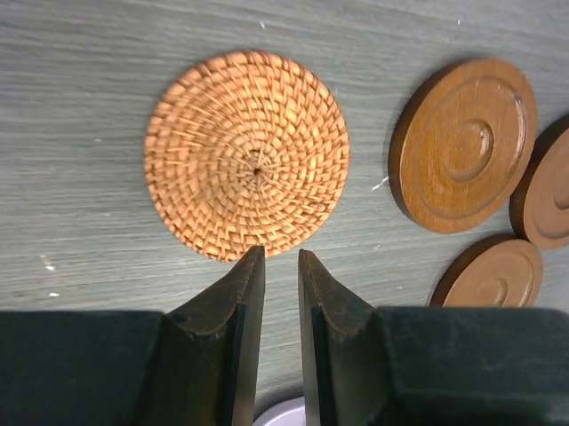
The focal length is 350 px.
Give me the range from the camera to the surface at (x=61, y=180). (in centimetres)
15.2 cm
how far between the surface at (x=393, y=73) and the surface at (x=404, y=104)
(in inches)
0.8 in
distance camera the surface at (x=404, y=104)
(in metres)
0.199 m
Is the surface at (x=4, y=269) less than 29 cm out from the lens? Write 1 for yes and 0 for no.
1
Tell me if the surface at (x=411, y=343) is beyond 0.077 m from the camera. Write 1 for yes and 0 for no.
0
